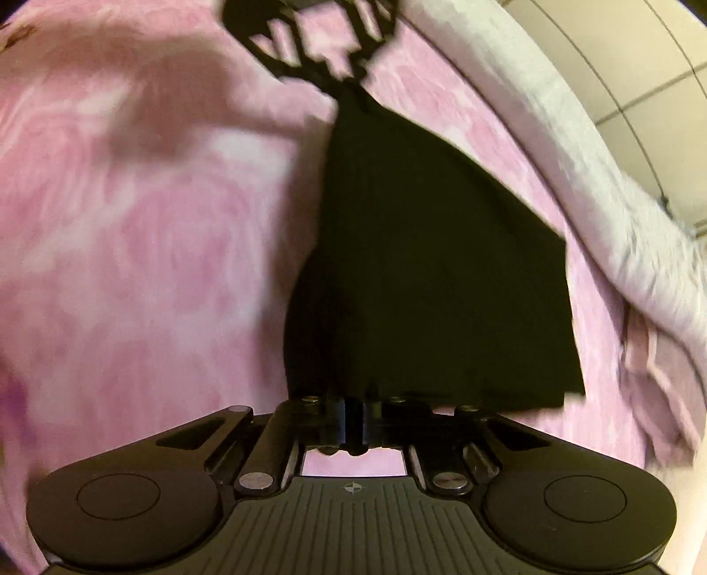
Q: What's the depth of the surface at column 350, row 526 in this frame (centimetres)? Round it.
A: 4 centimetres.
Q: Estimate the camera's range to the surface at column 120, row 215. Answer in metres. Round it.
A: 0.19 metres.
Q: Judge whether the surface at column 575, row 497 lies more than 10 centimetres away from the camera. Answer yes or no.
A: No.
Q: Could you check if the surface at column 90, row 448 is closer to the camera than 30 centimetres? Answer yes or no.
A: Yes.
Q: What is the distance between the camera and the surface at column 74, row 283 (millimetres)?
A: 164 millimetres.
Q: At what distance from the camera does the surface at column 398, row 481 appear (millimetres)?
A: 56 millimetres.
